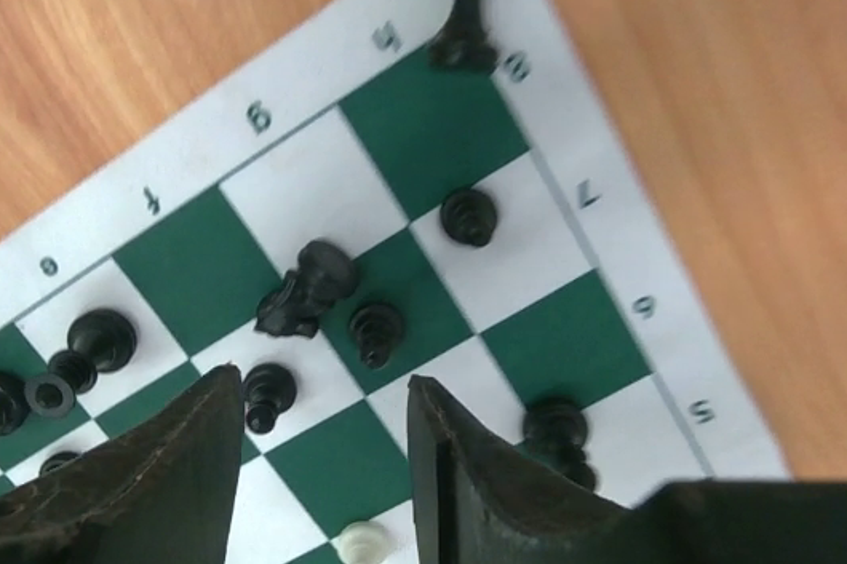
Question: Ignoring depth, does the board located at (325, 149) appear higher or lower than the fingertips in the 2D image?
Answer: higher

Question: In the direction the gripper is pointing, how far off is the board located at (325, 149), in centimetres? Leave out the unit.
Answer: 6.2

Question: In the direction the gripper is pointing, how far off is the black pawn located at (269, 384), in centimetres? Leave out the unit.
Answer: 2.4

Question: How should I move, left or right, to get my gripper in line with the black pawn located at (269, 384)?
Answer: left

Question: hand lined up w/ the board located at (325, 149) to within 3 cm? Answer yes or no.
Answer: yes

